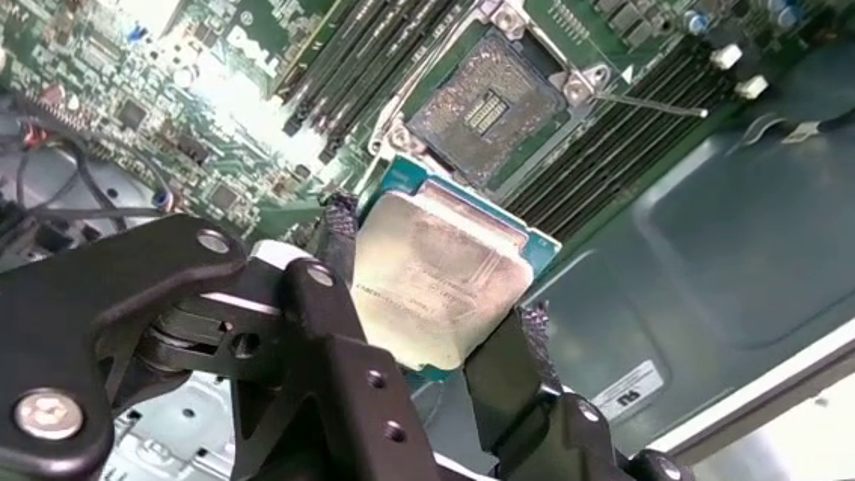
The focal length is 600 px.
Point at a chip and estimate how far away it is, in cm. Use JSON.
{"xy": [495, 100], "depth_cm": 28.3}
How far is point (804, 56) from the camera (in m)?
0.27
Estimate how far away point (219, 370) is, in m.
0.10
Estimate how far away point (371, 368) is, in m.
0.09
